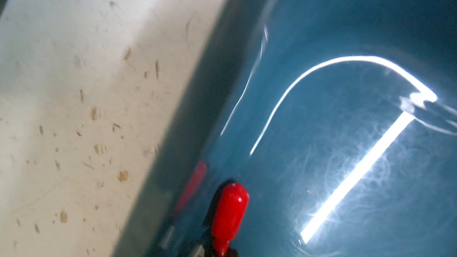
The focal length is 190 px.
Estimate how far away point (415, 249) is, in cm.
8.5
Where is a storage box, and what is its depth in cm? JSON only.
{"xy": [366, 201], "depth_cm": 8.5}
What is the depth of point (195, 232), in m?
0.099
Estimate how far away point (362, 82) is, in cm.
7.5
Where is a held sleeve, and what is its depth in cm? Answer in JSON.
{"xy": [228, 214], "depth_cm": 8.8}
